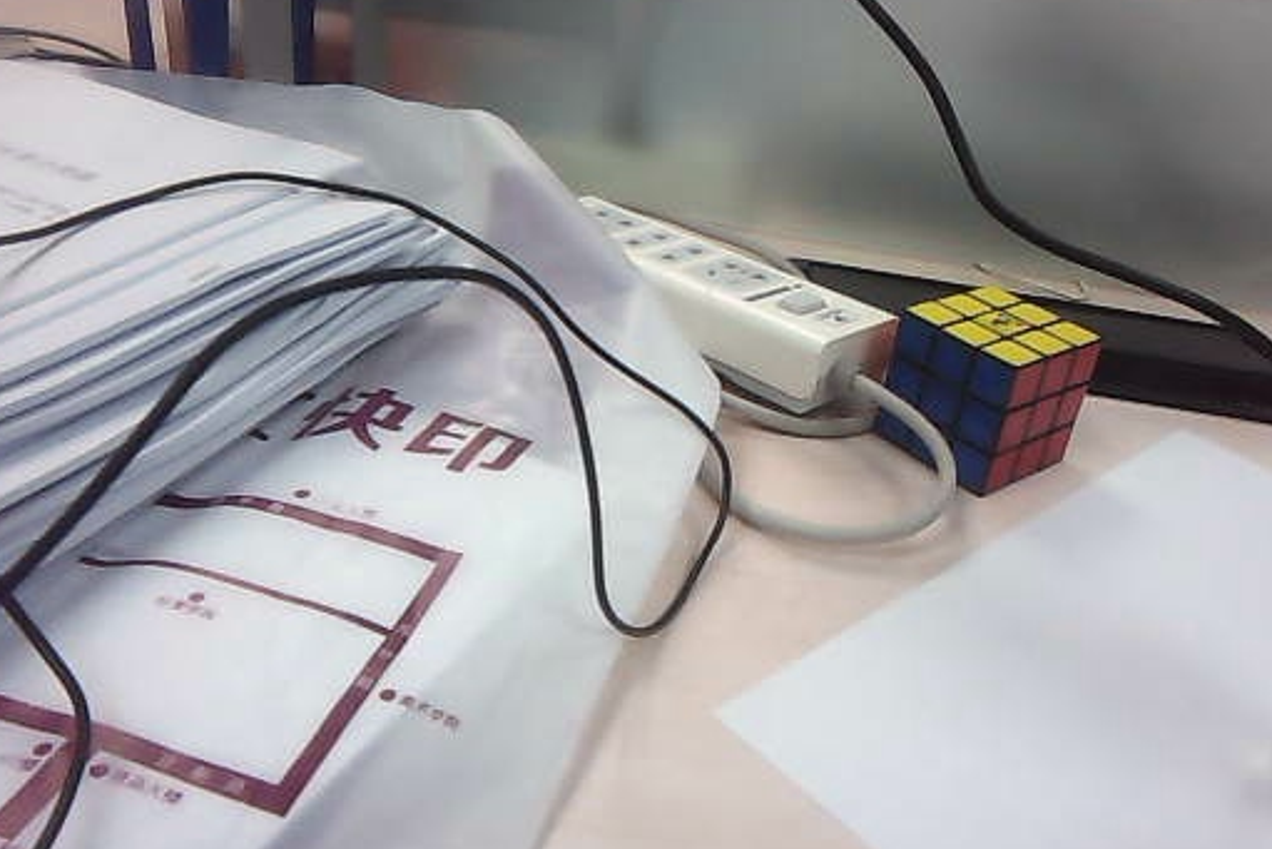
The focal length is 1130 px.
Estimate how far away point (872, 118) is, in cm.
63.0
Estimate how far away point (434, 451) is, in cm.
36.5
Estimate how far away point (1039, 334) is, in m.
0.442
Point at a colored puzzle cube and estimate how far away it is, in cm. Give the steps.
Position in the image: (989, 364)
Endpoints: (893, 356), (1074, 420)
Size in pixels = sqrt((1074 - 893)^2 + (420 - 356)^2) = 192 px
True size: about 7.7 cm
Distance from the camera = focal length * true size / size in pixels = 1130 * 7.7 / 192 = 45.3 cm
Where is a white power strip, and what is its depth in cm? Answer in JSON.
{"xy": [790, 339], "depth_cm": 45.1}
